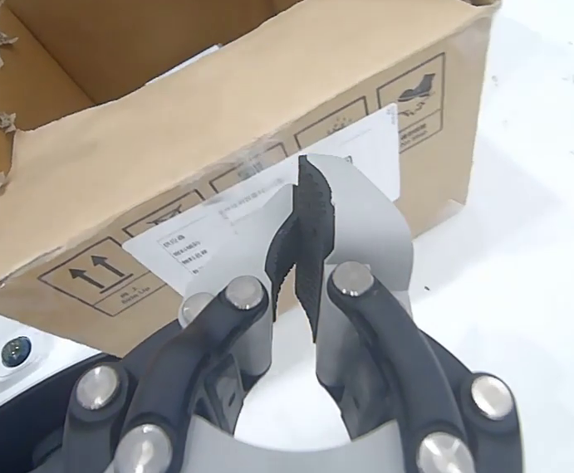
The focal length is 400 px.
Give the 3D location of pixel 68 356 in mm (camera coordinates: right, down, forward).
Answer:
(-334, 182, 629)

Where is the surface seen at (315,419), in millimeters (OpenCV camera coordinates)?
(15, 111, 252)

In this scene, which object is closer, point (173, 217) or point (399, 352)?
point (399, 352)

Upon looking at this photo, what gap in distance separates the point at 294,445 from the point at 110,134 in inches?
8.03

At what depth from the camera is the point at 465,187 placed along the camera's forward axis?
0.250 meters

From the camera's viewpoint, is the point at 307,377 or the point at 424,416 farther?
the point at 307,377

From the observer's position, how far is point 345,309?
8.1 cm

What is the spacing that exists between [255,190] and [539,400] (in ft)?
0.645

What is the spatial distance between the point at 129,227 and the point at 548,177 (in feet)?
0.904

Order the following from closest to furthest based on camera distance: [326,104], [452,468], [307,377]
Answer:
[452,468] → [326,104] → [307,377]

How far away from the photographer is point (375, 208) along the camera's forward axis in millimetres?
98

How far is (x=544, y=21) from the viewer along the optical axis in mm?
330

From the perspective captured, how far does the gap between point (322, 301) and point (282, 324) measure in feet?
0.666

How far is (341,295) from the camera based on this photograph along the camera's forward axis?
3.26 inches

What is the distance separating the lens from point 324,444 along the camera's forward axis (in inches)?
9.62

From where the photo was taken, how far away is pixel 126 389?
0.237 feet

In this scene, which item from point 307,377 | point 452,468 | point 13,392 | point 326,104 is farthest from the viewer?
point 13,392

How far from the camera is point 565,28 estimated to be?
320 mm

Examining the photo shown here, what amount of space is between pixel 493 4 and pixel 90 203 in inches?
7.12

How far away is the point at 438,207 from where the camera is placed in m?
0.257

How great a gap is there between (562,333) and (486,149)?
140 millimetres

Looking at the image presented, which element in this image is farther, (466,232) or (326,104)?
(466,232)

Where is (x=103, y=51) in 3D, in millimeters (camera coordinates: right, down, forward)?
(-177, -175, 362)
